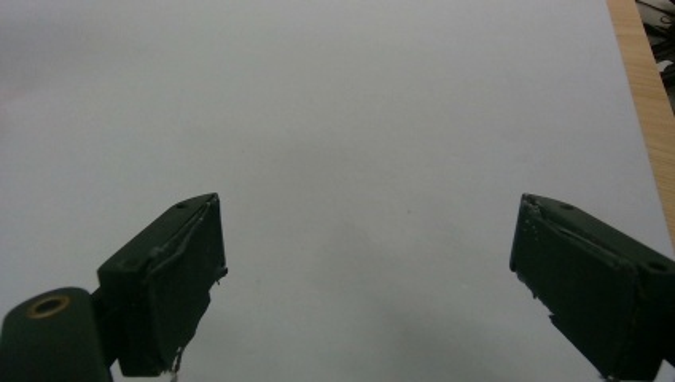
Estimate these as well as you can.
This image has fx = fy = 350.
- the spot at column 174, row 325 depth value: 0.069 meters
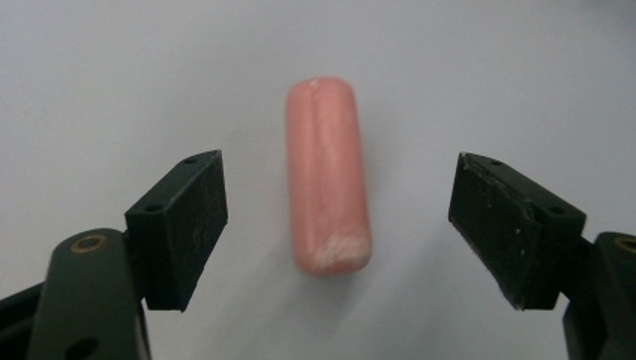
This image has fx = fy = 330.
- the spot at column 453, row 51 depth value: 0.195 meters
